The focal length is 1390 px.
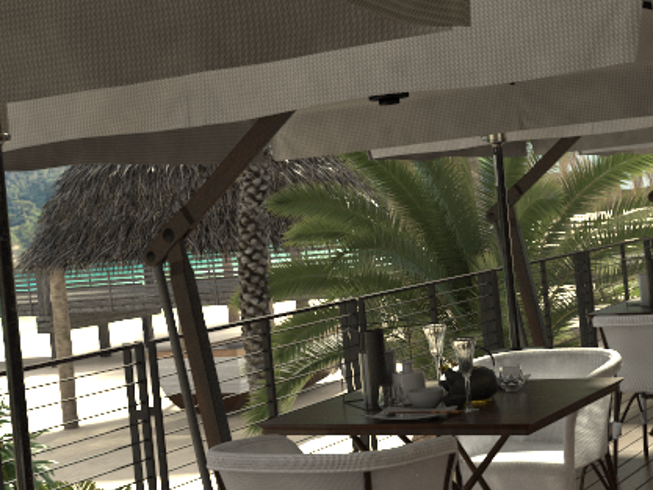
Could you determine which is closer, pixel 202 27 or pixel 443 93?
pixel 202 27

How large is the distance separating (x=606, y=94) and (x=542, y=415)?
5.88ft

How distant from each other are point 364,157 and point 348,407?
10.4 meters

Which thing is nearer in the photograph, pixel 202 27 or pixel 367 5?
pixel 367 5

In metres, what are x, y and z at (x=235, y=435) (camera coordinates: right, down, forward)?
(-1.47, 3.08, 22.38)

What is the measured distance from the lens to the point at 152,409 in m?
5.24

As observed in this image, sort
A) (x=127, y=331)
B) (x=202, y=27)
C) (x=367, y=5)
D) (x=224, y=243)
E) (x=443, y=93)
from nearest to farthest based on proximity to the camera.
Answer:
(x=367, y=5), (x=202, y=27), (x=443, y=93), (x=224, y=243), (x=127, y=331)

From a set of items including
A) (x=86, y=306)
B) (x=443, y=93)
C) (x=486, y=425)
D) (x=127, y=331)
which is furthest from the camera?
(x=127, y=331)

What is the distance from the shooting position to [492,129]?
5718 mm

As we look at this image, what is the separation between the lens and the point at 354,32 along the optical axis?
7.32 ft

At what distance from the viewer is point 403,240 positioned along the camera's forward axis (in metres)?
13.5

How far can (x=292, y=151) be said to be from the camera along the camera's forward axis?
618 cm

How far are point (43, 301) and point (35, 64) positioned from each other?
1445 inches

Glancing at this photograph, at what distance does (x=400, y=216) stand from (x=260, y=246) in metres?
1.53

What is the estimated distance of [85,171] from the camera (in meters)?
24.4

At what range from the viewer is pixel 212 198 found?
4957 millimetres

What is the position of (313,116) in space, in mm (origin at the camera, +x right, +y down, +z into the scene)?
(-57, -565, 6119)

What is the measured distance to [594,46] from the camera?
3.07 meters

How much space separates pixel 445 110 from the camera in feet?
19.1

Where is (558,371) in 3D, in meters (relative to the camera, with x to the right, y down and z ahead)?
(0.91, 0.50, 5.54)

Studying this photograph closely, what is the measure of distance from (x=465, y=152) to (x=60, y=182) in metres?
17.9

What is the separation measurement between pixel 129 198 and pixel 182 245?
60.2 feet

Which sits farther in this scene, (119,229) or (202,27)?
(119,229)
